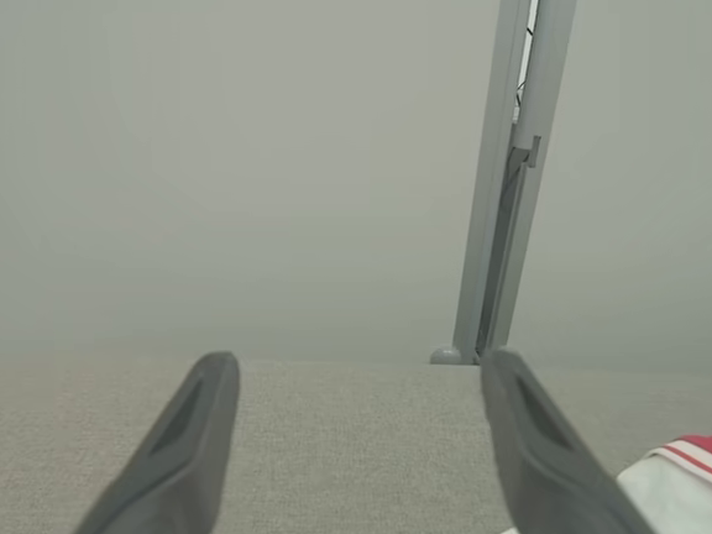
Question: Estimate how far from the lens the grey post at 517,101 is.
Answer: 0.670 meters

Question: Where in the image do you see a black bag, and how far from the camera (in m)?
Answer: There isn't a black bag in this view.

